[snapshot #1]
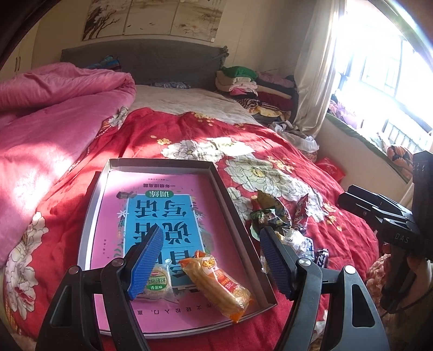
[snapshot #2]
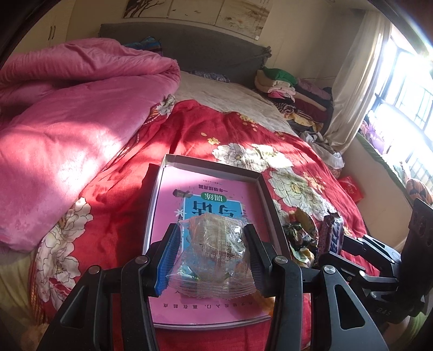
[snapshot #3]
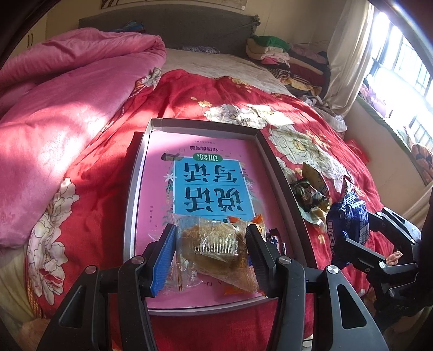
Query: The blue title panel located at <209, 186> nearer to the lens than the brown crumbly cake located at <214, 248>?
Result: no
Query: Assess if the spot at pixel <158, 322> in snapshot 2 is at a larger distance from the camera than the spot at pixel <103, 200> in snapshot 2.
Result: no
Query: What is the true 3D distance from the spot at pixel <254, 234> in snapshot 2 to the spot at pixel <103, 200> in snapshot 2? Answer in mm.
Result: The distance of the spot at pixel <254, 234> in snapshot 2 from the spot at pixel <103, 200> in snapshot 2 is about 257 millimetres.
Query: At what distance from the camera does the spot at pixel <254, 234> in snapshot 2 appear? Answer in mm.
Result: The scene depth at the spot at pixel <254, 234> in snapshot 2 is 100 millimetres.
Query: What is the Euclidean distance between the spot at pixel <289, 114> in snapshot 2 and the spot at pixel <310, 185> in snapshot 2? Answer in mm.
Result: The spot at pixel <310, 185> in snapshot 2 lies at a distance from the spot at pixel <289, 114> in snapshot 2 of about 1361 millimetres.
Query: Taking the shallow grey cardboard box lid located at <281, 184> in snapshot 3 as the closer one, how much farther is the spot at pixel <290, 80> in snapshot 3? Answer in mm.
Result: Along the optical axis, the spot at pixel <290, 80> in snapshot 3 is offset behind the shallow grey cardboard box lid located at <281, 184> in snapshot 3 by 1050 millimetres.
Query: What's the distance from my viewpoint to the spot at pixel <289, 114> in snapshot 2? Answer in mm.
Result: In camera coordinates, the spot at pixel <289, 114> in snapshot 2 has a depth of 1493 millimetres.
